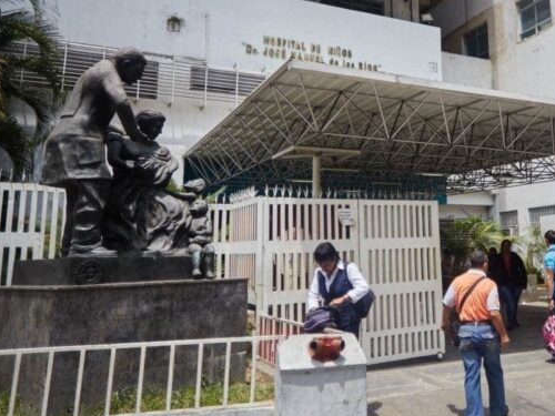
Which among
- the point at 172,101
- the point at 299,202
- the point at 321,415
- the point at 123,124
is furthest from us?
the point at 172,101

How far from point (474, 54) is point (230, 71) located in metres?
14.0

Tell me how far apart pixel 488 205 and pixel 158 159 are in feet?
61.8

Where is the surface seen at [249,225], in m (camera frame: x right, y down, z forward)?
(-0.37, 0.24, 6.38)

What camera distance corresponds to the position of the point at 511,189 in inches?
749

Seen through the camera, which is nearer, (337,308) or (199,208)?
(337,308)

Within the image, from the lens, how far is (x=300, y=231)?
608 centimetres

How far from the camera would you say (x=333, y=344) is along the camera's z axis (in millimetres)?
2987

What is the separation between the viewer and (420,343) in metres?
6.41

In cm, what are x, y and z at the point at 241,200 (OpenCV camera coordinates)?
(-51, -11, 682)

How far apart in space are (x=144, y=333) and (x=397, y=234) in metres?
3.82

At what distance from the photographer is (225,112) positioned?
14278mm

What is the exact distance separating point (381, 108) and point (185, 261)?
18.3ft

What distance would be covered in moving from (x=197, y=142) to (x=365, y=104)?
5523 millimetres

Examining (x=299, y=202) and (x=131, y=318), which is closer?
(x=131, y=318)

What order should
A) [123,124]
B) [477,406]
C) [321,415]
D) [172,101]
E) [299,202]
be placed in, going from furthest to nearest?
[172,101], [299,202], [123,124], [477,406], [321,415]

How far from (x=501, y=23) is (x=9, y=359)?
2216 centimetres

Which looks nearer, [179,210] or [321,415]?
[321,415]

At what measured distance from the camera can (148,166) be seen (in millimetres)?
4532

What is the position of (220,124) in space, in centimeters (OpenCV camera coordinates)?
(-126, -187, 1059)

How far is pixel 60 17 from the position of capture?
520 inches

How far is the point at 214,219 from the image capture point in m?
7.47

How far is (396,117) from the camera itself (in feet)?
28.7
